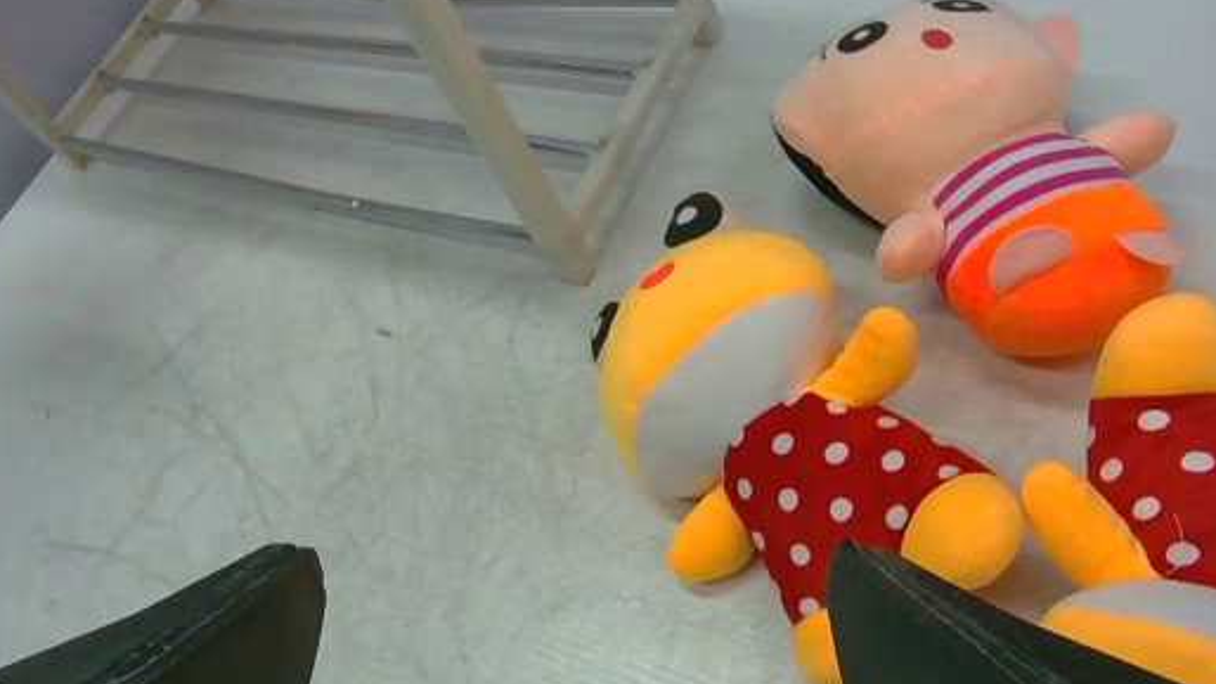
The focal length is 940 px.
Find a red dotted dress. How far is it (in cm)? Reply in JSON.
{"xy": [824, 474], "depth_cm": 32.5}
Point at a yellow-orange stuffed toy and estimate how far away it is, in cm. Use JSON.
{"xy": [1198, 533], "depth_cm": 27.4}
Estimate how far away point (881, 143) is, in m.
0.370
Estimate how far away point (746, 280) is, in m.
0.344
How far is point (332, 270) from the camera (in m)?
0.549
